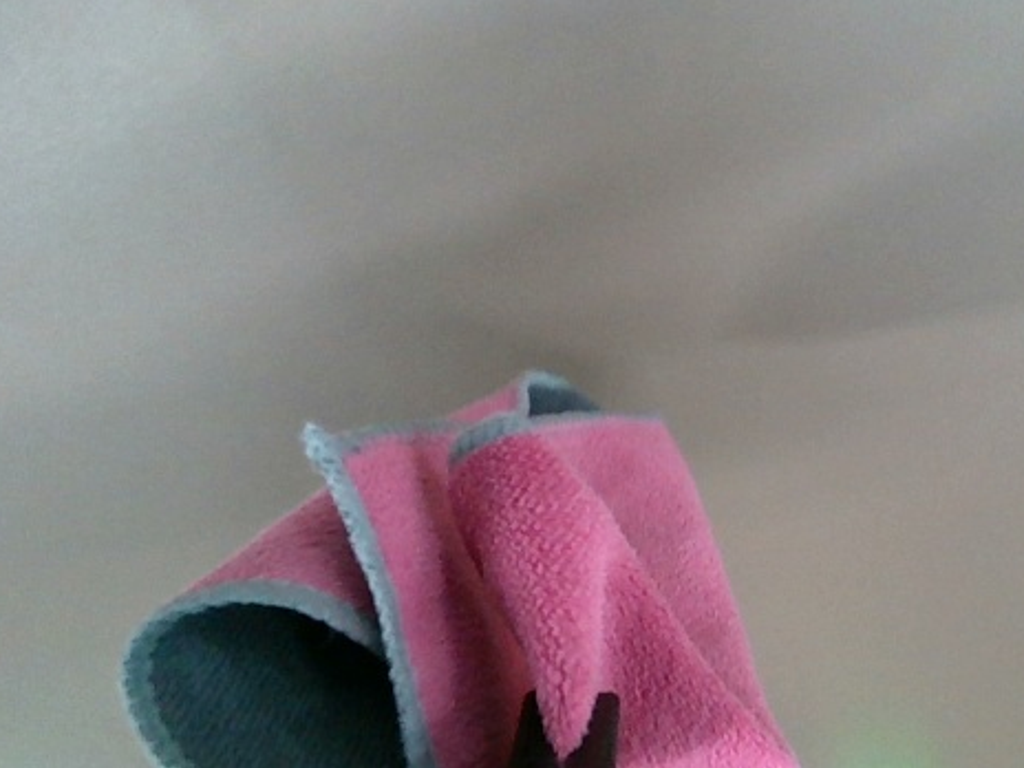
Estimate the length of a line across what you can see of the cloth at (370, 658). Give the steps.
Actual size ≈ 14.3 cm
Edge pixels: (130, 717), (722, 573)
Size in pixels = √((722 − 130)² + (717 − 573)²) = 609 px
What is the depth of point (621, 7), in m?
0.331
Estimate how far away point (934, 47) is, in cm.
33.0
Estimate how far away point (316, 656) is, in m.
0.176
